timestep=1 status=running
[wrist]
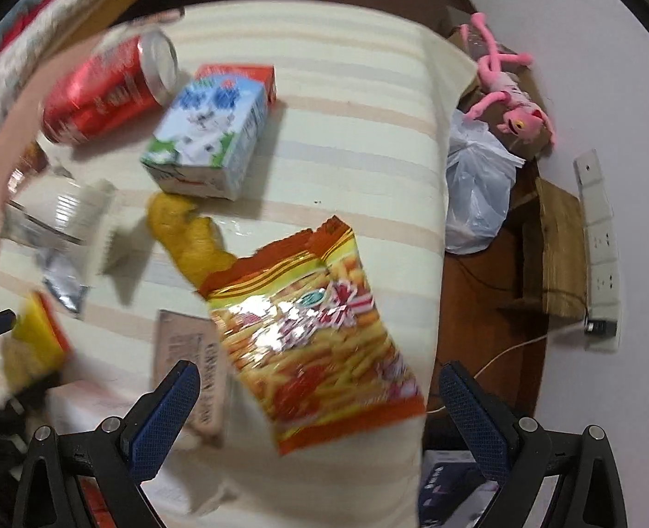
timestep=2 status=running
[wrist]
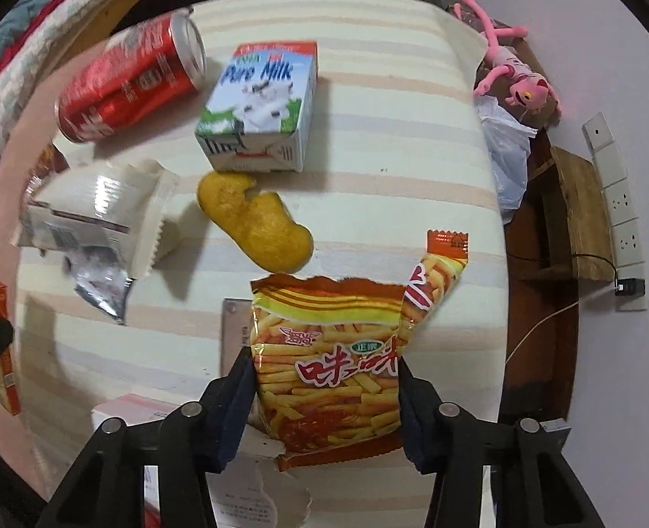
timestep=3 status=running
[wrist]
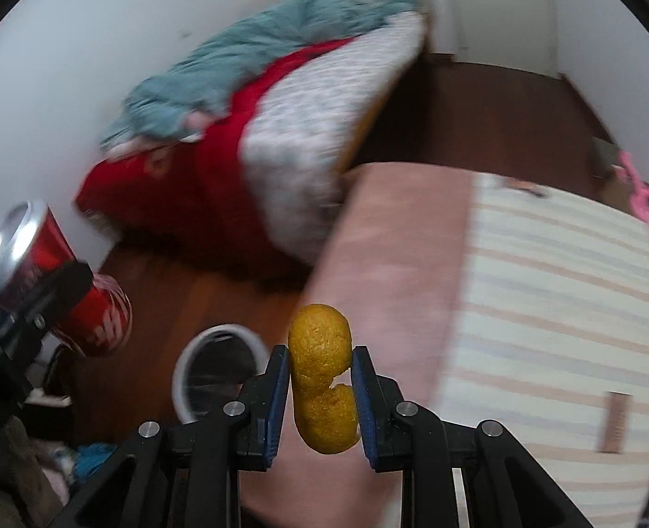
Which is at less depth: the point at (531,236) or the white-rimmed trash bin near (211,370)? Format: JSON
{"value": "point at (531,236)"}

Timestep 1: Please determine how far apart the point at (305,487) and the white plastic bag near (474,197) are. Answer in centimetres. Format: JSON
{"value_cm": 57.6}

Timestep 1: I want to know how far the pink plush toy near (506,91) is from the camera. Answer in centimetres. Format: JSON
{"value_cm": 44.9}

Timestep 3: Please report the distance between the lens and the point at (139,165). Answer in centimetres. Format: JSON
{"value_cm": 78.4}

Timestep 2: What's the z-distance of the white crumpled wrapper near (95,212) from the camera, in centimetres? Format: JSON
{"value_cm": 9.5}

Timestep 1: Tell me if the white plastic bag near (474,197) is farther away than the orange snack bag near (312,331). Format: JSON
{"value": true}

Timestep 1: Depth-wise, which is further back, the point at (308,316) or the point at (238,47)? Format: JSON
{"value": "point at (238,47)"}

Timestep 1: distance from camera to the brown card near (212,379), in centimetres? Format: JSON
{"value_cm": 12.5}

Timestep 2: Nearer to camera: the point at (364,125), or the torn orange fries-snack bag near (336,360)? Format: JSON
{"value": "torn orange fries-snack bag near (336,360)"}

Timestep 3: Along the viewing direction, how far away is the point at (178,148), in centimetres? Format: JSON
{"value_cm": 66.0}

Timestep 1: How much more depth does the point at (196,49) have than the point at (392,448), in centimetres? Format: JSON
{"value_cm": 3.1}

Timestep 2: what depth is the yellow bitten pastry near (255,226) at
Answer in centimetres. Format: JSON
{"value_cm": 12.5}

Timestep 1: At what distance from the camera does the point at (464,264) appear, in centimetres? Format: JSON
{"value_cm": 59.8}

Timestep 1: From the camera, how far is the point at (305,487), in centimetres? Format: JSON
{"value_cm": 11.8}

